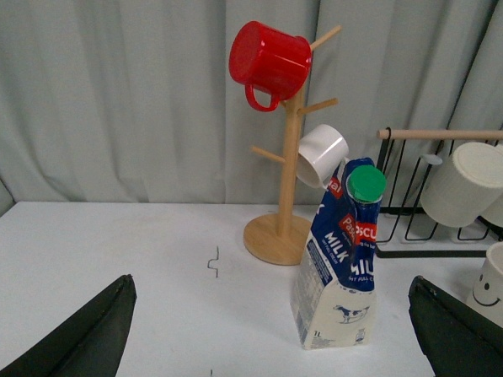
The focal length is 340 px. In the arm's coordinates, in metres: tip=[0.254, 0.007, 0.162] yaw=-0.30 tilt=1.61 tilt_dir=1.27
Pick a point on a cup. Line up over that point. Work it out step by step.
Cup: at (491, 282)
Where the gripper would land: below the picture
Offset right in the picture ≈ 0.279 m
Offset up in the picture ≈ 0.206 m
Picture right, in the arm's axes = (cos(yaw), sin(yaw)) = (cos(-0.30), sin(-0.30)) = (0.955, -0.296)
Picture up, in the arm's axes = (-sin(yaw), cos(yaw)) = (0.296, 0.955)
Move = offset right × picture right + offset up × picture up = 0.279 × (0.955, -0.296) + 0.206 × (0.296, 0.955) = (0.327, 0.114) m
Goal = tip + move = (0.254, 0.007) + (0.327, 0.114) = (0.581, 0.121) m
Distance to move = √(0.327² + 0.114²) = 0.346 m
Lined up already (within 0.02 m)? 0.346 ≥ 0.02, so no
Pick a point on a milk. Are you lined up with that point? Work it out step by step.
Milk: at (339, 261)
Where the gripper would land: below the picture
Offset right in the picture ≈ 0.095 m
Offset up in the picture ≈ 0.183 m
Picture right, in the arm's axes = (cos(yaw), sin(yaw)) = (cos(-0.30), sin(-0.30)) = (0.955, -0.296)
Picture up, in the arm's axes = (-sin(yaw), cos(yaw)) = (0.296, 0.955)
Move = offset right × picture right + offset up × picture up = 0.095 × (0.955, -0.296) + 0.183 × (0.296, 0.955) = (0.145, 0.147) m
Goal = tip + move = (0.254, 0.007) + (0.145, 0.147) = (0.399, 0.154) m
Distance to move = √(0.145² + 0.147²) = 0.206 m
Lined up (within 0.02 m)? 0.206 ≥ 0.02, so no
